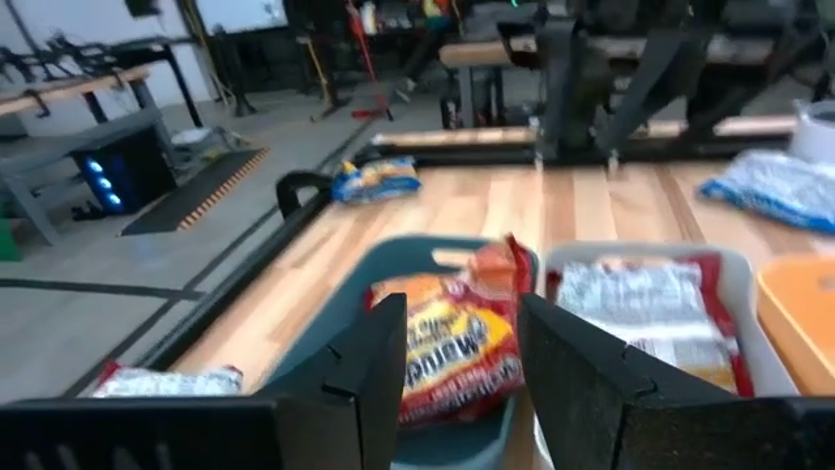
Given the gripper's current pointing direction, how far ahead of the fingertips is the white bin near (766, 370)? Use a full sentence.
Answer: Along the gripper's pointing direction, the white bin near (766, 370) lies ahead of the fingertips by 0.116 m.
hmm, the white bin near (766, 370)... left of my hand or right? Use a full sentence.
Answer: For alignment with the white bin near (766, 370), the direction of travel is right.
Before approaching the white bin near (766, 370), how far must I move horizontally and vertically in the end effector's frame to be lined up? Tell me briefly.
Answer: Move the gripper 0.200 m right and 0.106 m down.
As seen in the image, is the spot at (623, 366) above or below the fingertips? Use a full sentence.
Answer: In the image, the spot at (623, 366) is below the fingertips.
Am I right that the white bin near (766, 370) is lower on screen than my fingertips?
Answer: Yes.
